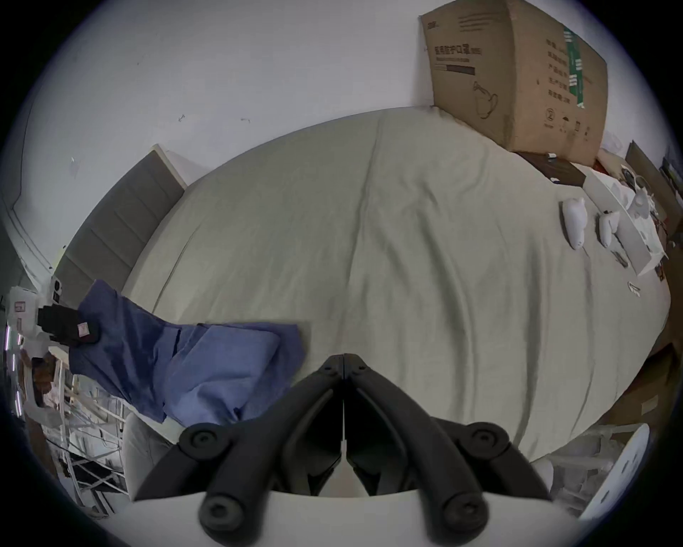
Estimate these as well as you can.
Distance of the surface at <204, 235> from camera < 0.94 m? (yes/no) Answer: Yes.
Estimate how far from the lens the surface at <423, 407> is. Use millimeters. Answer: It's about 151 mm away.
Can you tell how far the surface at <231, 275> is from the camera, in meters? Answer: Looks like 0.319 m.
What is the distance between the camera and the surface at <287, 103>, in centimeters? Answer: About 70.7 cm from the camera.
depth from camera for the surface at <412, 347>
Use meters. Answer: Close to 0.186 m.
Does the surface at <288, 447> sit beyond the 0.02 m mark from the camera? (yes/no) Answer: Yes.
